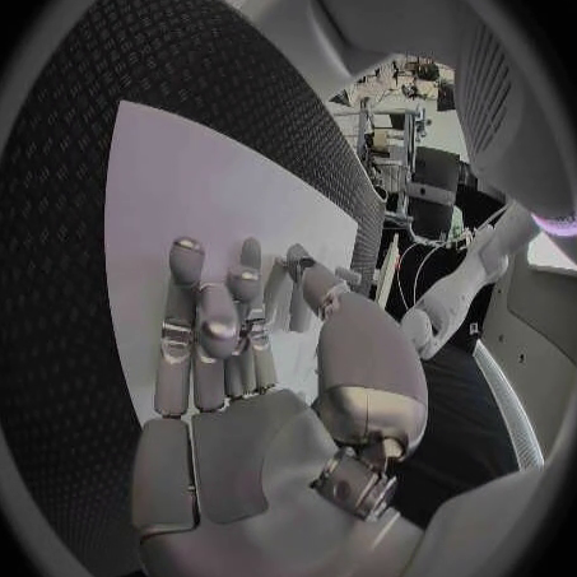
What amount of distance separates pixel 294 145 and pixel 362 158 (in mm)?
1242

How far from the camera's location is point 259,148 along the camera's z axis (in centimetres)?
12.1

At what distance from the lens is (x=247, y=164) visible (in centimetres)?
11.7

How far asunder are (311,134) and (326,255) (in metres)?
0.135

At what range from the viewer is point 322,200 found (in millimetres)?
212

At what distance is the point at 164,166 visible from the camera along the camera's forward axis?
0.072m

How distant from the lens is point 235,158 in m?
0.107

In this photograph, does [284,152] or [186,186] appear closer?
[186,186]

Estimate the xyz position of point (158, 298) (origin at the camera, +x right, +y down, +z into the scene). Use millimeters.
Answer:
(-80, 5, 87)

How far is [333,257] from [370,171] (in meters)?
1.225

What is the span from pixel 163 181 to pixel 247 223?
68 millimetres

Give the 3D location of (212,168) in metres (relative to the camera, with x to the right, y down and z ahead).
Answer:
(-0.050, -0.064, 0.096)

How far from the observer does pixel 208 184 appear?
0.318 ft

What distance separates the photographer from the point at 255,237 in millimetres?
140

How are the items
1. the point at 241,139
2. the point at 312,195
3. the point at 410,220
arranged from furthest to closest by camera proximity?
the point at 410,220
the point at 312,195
the point at 241,139

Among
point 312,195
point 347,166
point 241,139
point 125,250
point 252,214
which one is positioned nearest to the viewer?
point 125,250

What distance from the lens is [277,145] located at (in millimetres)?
134

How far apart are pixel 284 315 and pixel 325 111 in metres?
0.219

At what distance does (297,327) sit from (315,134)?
0.180 m

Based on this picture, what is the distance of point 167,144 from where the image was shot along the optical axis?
7.0cm

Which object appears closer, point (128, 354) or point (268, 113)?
point (128, 354)

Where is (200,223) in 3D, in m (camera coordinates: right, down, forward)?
(-0.057, -0.034, 0.100)

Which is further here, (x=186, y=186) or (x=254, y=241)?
(x=254, y=241)
